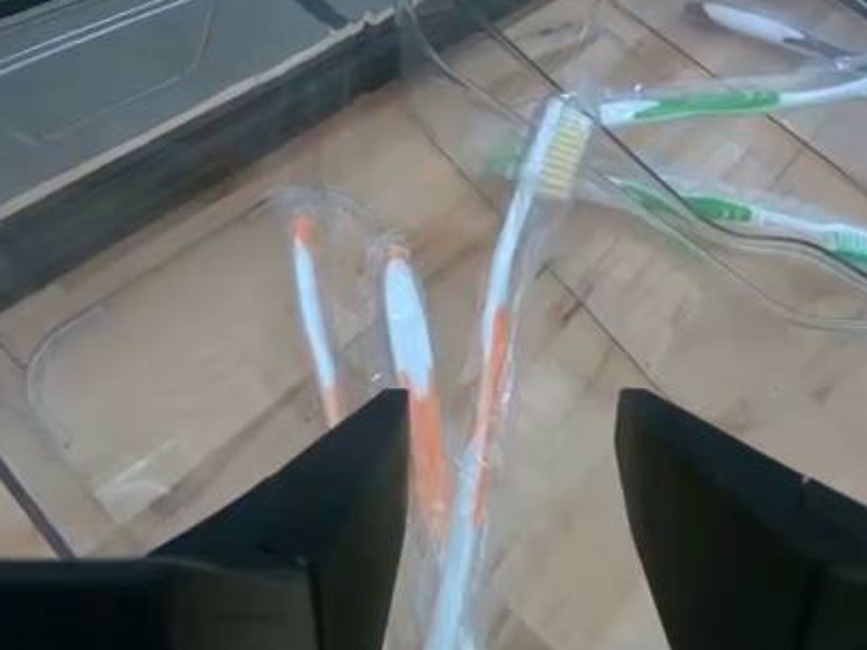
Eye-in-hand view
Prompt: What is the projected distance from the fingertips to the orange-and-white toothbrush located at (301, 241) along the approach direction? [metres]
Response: 0.175 m

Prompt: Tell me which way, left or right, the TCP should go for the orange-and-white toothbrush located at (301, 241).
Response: left

